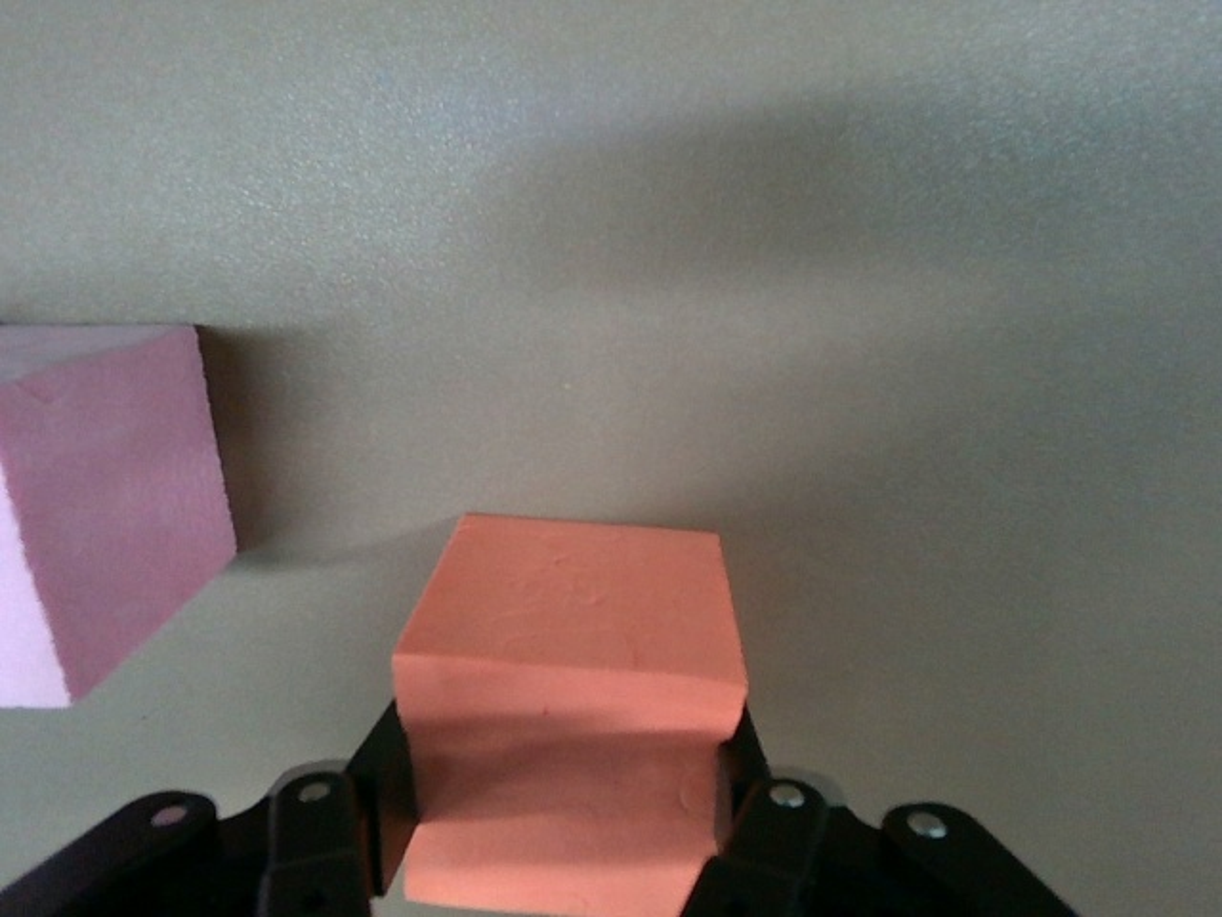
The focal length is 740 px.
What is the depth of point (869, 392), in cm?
16.7
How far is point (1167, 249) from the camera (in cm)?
15.3
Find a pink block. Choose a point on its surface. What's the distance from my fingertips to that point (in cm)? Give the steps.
Where the fingertips would meet: at (570, 746), depth ≈ 16.4 cm
Pink block: at (117, 530), depth ≈ 14.3 cm
Ahead = object depth - fingertip depth = 14.3 - 16.4 = -2.1 cm
Right of the fingertips ≈ -8.7 cm
Down from the fingertips ≈ -5.0 cm
Distance = √(ahead² + right² + down²) = √((-2.1)² + (-8.7)² + (-5.0)²) = 10.3 cm
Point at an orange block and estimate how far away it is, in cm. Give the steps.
Location: (569, 677)
Edges: (398, 705), (733, 731)
Apparent size = √((733 - 398)² + (731 - 705)²) = 336 px
True size ≈ 6.0 cm
Distance from the camera = focal length × true size / apparent size = 740 × 6.0 / 336 = 13.2 cm
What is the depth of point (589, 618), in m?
0.14
